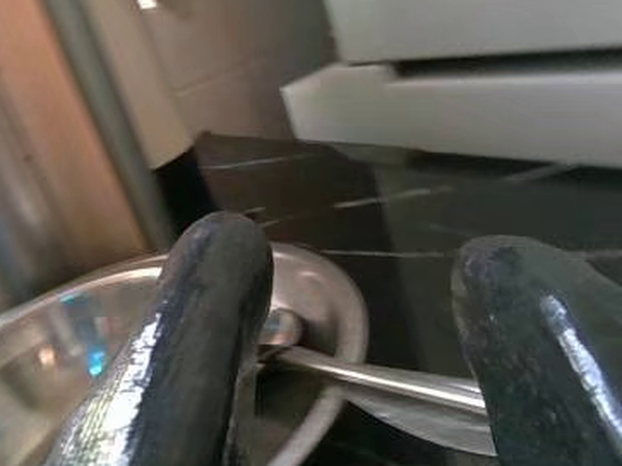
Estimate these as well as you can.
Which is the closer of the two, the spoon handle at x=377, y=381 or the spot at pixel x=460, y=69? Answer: The spoon handle at x=377, y=381 is the nearer one.
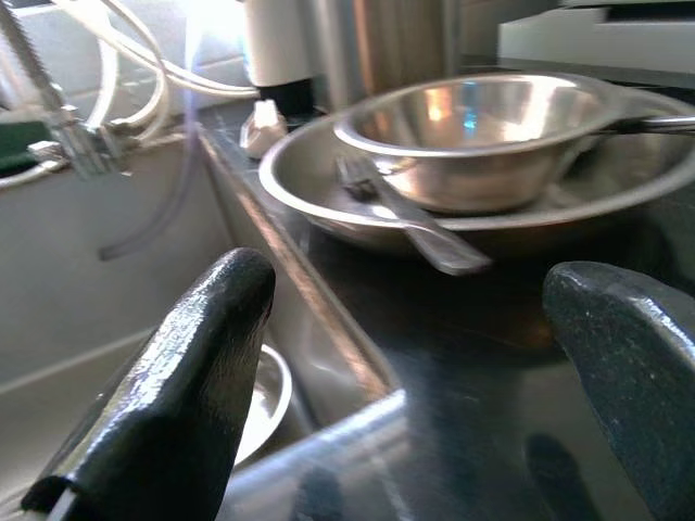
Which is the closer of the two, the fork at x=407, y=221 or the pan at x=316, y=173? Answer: The fork is the nearer one.
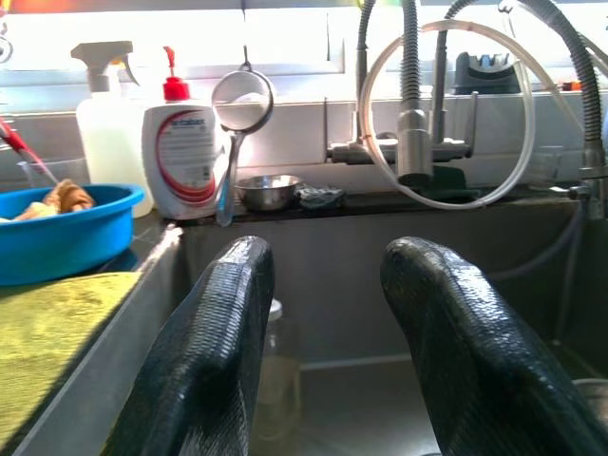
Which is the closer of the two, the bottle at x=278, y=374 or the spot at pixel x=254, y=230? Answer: The bottle at x=278, y=374 is the nearer one.
